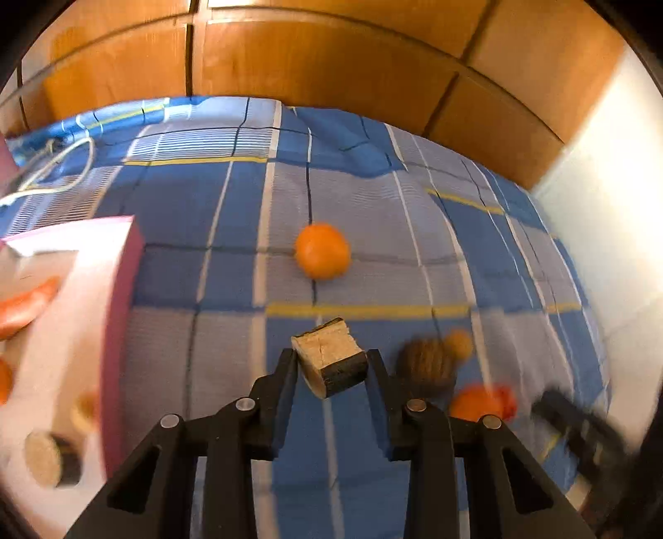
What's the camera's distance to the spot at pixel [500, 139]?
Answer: 14 inches.
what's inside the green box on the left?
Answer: the box on the left is actually pink and white, and it holds a piece of wood and some orange items.
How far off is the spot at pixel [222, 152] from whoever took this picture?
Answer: I'd estimate 8 inches.
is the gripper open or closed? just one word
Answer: closed
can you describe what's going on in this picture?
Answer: a black two-jaw gripper is reaching over a blue, grey and white plaid cloth with a few yellow stripes, with a short piece of wood at its tips. small orange and brown round things sit on the cloth, and a pink and white box on the left has a few items inside. there's curved wood paneling at the back.
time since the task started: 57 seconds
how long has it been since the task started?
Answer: it's been 57 seconds since the task started.
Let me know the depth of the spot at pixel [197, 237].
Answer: Roughly 7 inches from the viewpoint.
